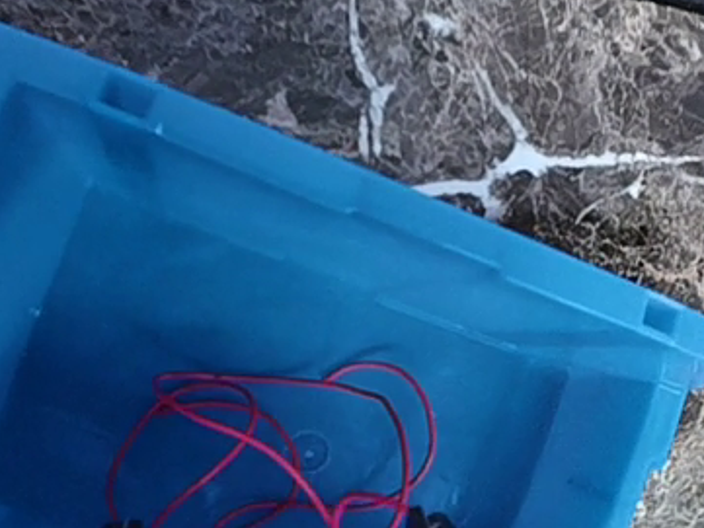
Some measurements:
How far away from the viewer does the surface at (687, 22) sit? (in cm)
30.3 cm.
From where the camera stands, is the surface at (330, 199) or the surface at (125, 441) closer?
The surface at (330, 199).
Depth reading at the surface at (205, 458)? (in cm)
23.5 cm.
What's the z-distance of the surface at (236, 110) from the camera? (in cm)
24.7 cm.
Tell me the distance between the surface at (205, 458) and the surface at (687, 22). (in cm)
30.6 cm.
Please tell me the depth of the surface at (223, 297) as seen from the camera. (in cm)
23.9 cm.
